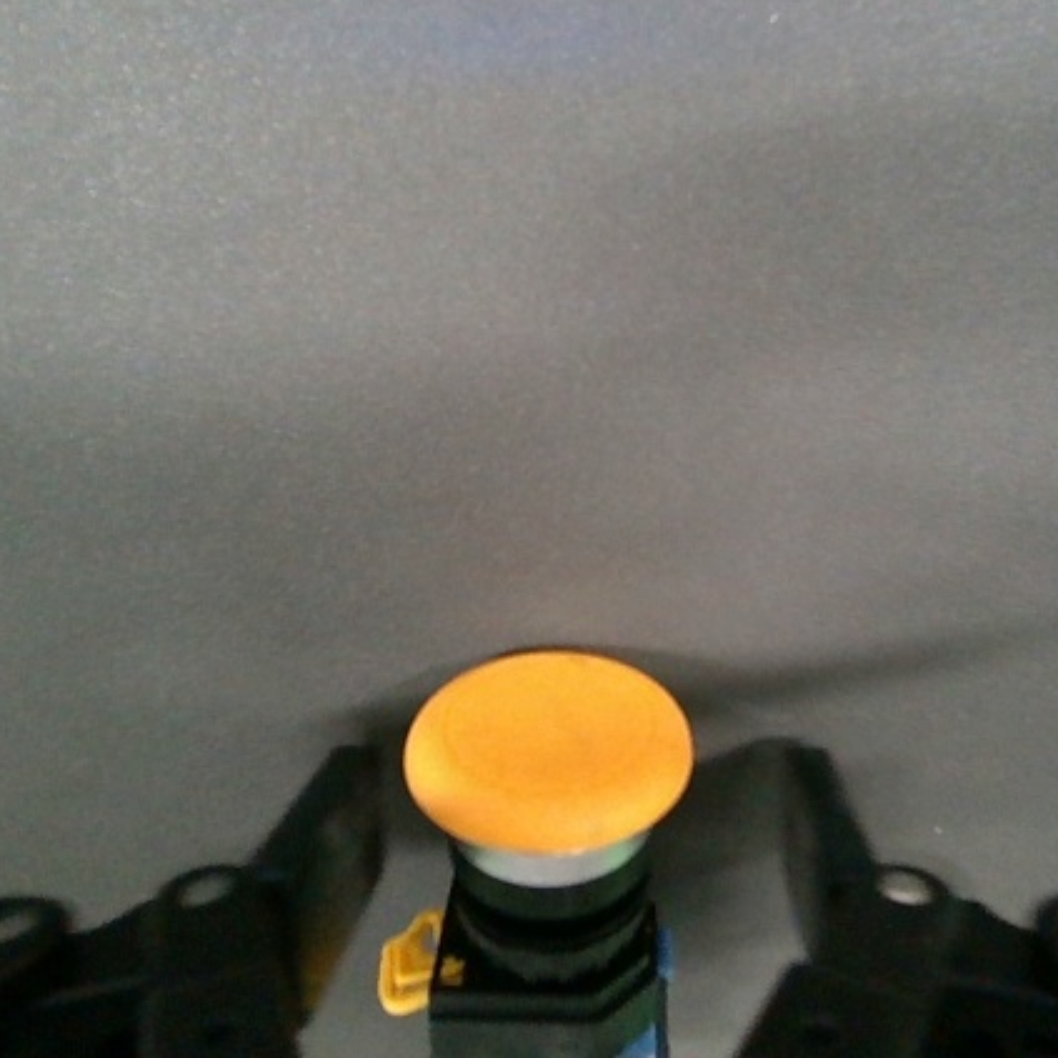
<question>Work out how far the yellow-capped button at (549, 751) is from the camera's viewpoint. Tell me briefly.</question>
<answer>I'd estimate 13.0 cm.</answer>
<question>Is the yellow-capped button at (549, 751)'s width under 6 cm? Answer yes or no.</question>
<answer>Yes</answer>
